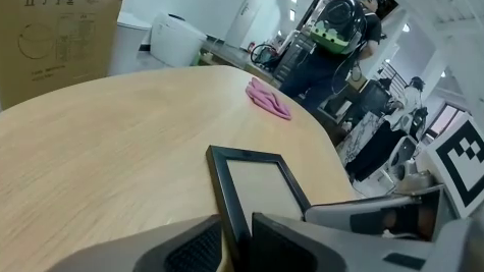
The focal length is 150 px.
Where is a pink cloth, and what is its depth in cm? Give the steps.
Pixel: (269, 100)
Opposite edges: (247, 85), (291, 116)
Span in the image = √((291 − 247)² + (116 − 85)²) = 54 px
Physical span ≈ 15.5 cm
Depth = focal length × physical span ÷ span in the image = 150 × 15.5 ÷ 54 = 43.1 cm
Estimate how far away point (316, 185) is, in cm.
22.8
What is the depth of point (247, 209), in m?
0.13
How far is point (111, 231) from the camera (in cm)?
7.4
